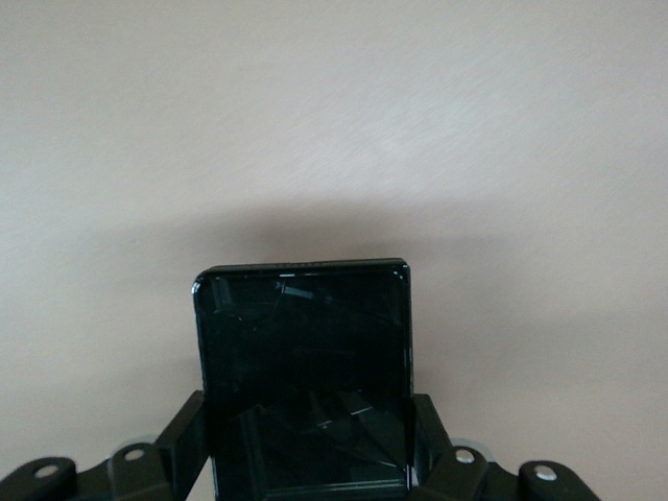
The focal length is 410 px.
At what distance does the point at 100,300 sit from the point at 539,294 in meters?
0.208

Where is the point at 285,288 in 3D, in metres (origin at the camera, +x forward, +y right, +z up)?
(0.129, -0.017, -0.011)

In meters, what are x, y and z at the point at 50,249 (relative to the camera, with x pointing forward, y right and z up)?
(0.191, -0.136, 0.002)

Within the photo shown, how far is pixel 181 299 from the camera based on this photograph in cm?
19.3

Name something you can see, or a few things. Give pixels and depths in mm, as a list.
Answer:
- black folded phone [303, 376]: 132 mm

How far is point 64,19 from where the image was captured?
0.174m

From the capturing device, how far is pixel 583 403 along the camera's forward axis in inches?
7.67

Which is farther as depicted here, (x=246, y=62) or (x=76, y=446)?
(x=76, y=446)

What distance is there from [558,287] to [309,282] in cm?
12.6

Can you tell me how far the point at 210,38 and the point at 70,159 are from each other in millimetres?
84

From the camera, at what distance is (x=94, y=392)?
0.661 ft

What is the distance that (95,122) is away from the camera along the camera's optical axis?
0.181 metres

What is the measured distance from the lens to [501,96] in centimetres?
17.5

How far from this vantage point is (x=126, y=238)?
7.44 inches

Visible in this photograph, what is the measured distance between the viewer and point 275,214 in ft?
0.608

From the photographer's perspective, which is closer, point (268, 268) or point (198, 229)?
point (268, 268)

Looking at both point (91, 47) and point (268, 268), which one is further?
point (91, 47)

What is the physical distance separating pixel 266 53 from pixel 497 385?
0.611ft
